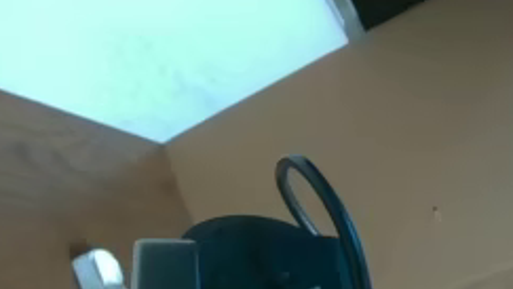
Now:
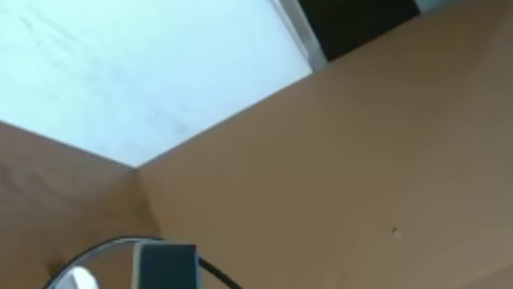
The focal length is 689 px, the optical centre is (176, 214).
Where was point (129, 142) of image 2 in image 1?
[155, 116]
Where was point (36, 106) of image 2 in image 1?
[56, 79]
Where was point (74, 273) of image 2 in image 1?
[97, 256]
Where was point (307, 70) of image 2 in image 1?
[342, 40]
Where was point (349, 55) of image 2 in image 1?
[387, 24]
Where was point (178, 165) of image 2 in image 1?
[206, 140]
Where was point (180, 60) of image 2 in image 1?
[208, 29]
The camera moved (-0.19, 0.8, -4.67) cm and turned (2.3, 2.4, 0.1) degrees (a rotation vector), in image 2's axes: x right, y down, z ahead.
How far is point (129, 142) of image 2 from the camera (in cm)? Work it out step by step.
In image 1: (155, 116)
Lens distortion: small
With the camera's turn undone = (155, 116) rotated by (-2.3, -2.4, -0.1) degrees = (126, 144)
Disparity in x = 126 − 129 = -3 px, too small to triangulate
Depth ≈ 112.9 cm
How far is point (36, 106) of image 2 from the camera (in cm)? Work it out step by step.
In image 1: (56, 79)
Lens distortion: small
With the camera's turn undone = (56, 79) rotated by (-2.3, -2.4, -0.1) degrees = (27, 107)
Disparity in x = 27 − 36 = -9 px, too small to triangulate
Depth ≈ 87.6 cm
